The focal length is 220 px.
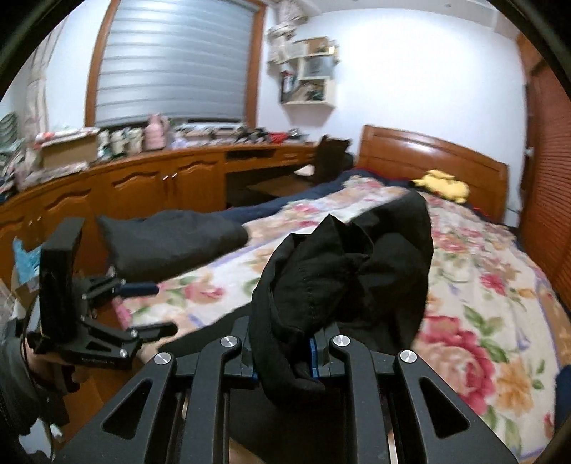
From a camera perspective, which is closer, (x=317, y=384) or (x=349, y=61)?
(x=317, y=384)

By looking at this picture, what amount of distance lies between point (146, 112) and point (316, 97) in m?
1.449

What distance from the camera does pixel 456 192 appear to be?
122.7 cm

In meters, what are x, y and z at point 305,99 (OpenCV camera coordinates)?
(0.187, -1.305, 1.795)

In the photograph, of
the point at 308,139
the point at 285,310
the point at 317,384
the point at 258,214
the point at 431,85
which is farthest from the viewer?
the point at 308,139

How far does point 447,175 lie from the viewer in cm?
130.0

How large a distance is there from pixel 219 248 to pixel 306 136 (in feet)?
5.784

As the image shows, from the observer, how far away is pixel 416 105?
53.22 inches

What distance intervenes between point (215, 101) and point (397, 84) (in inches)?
62.49

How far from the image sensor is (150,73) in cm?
102.9

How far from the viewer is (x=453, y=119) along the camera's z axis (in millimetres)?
1217

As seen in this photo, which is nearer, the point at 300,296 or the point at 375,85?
the point at 300,296

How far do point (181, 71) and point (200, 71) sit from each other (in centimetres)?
19.1

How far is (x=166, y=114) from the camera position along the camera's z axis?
4.367 feet

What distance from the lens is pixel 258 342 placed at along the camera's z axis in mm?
76

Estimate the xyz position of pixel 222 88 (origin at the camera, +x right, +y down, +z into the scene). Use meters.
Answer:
(-0.575, -1.379, 1.647)

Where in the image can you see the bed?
[493, 286]

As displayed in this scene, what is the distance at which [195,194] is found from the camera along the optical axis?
1100mm

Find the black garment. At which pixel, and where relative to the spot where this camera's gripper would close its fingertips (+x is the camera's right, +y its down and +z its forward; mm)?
(343, 264), offset (26, -25, -27)
